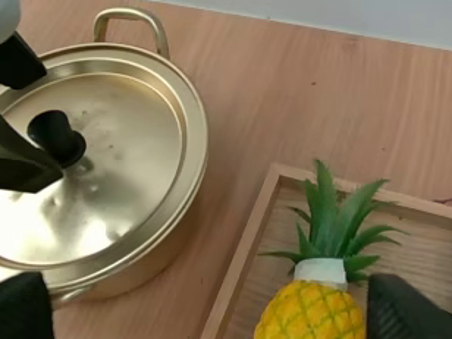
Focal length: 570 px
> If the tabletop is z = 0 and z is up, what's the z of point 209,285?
Measured up from the tabletop, point 209,285 is at 0.0 cm.
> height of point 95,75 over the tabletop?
Relative to the tabletop, the height of point 95,75 is 6.7 cm.
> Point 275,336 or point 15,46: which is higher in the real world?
Of point 275,336 and point 15,46, point 15,46 is higher.
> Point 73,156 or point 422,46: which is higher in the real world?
Of point 73,156 and point 422,46, point 73,156 is higher.
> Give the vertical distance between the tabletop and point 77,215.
Measured up from the tabletop, point 77,215 is at 7.3 cm.
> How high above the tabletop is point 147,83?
Point 147,83 is 6.7 cm above the tabletop.
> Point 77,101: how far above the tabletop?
Point 77,101 is 7.2 cm above the tabletop.
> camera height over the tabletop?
The lens's height over the tabletop is 34.2 cm.
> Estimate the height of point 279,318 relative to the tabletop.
Relative to the tabletop, the height of point 279,318 is 6.2 cm.
